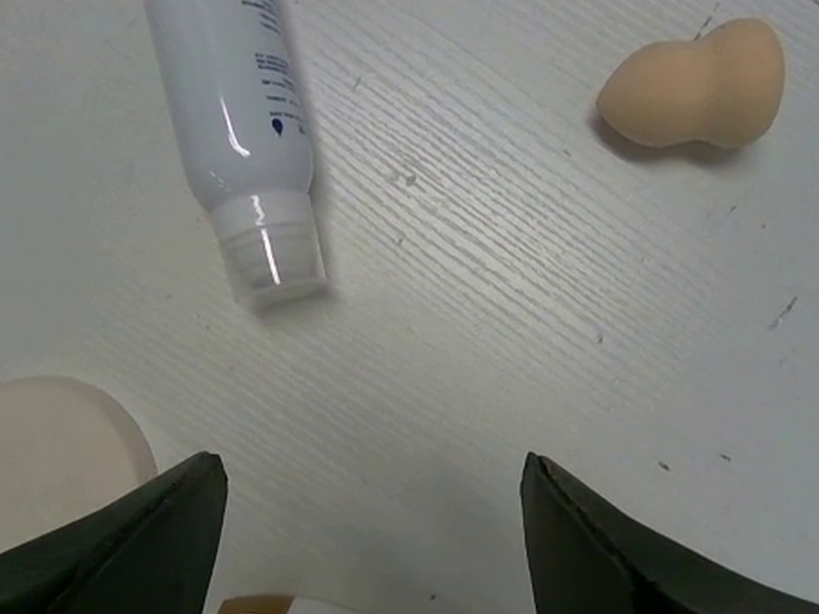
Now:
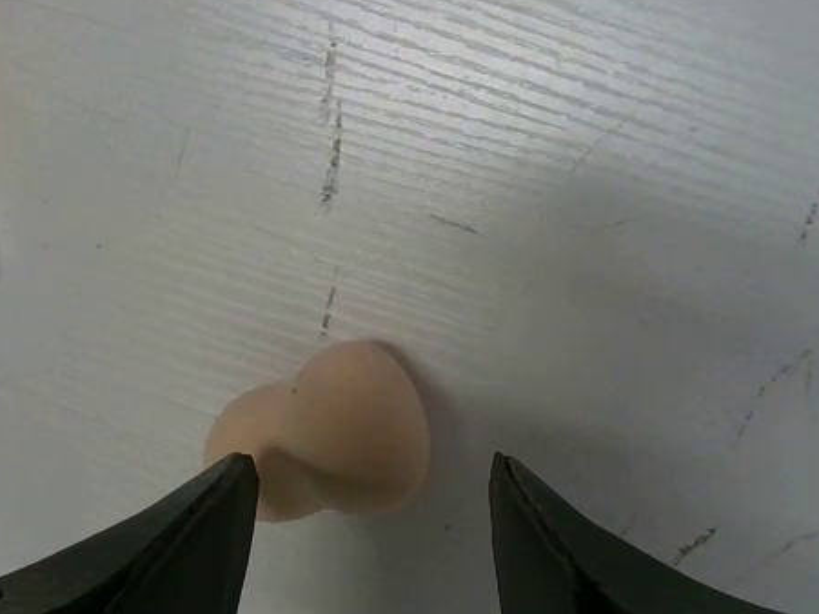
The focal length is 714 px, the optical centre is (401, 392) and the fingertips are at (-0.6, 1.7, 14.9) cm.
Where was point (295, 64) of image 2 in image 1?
out of view
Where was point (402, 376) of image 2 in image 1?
[776, 51]
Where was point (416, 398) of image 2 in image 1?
[781, 71]
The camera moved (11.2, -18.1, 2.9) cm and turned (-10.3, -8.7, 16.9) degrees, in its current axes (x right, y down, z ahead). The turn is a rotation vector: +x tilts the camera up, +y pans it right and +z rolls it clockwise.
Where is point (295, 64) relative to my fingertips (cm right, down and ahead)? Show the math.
Match in image 1: out of view, so can't triangulate
Estimated depth ≈ 16.2 cm
Right of the camera = (x - centre x) · depth / focal length = (295 - 401) · 16.2 / 714 = -2.4 cm
Down from the camera = (y - centre y) · depth / focal length = (64 - 392) · 16.2 / 714 = -7.4 cm
Offset = (right, down, depth) - fingertips = (-2.4, -7.4, 16.2) - (-0.6, 1.7, 14.9) = (-1.8, -9.1, 1.3) cm
Is that point where the fingertips would close? no
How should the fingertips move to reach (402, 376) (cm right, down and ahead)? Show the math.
Match in image 1: (776, 51)
Lens distortion: small
Corrected for the turn = (776, 51) rotated by (10.3, 8.7, -16.9) degrees = (821, -307)
Disparity in y = -307 - 376 = -683 px
Pixels from centre = -307 - 392 = -699 px
Depth = (focal length · move down - pixels from centre · move ahead) / disparity = (714 · (-18.1) - (-699) · 2.9) / (-683) = (-12923.4 - (-2027.1)) / (-683) = -10896.3 / (-683) = 16.0 cm
Right of the camera = (x - centre x) · depth / focal length = (402 - 401) · 16.0 / 714 = 0.0 cm
Down from the camera = (y - centre y) · depth / focal length = (376 - 392) · 16.0 / 714 = -0.4 cm
Offset = (right, down, depth) - fingertips = (0.0, -0.4, 16.0) - (-0.6, 1.7, 14.9) = (0.6, -2.1, 1.1) cm
Is that point where the fingertips would close? no
